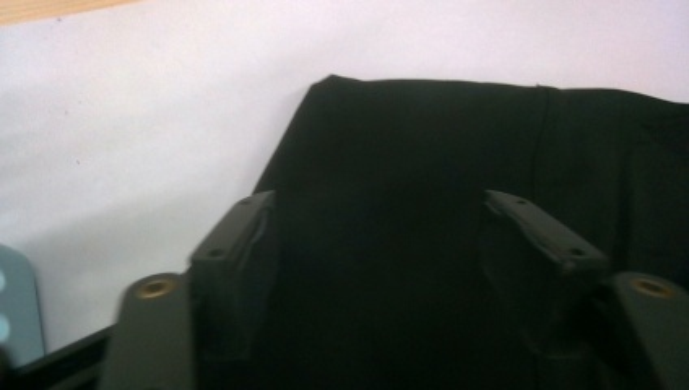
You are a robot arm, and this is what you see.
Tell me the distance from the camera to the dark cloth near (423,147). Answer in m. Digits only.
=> 0.164
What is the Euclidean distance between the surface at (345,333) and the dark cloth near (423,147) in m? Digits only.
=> 0.089
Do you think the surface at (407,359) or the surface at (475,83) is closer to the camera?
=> surface at (407,359)
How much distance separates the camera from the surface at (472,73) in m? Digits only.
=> 0.190
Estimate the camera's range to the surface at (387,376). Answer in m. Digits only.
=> 0.124
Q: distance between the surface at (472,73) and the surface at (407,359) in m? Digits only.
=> 0.148
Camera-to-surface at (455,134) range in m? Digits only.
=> 0.169
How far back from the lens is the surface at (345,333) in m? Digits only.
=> 0.127
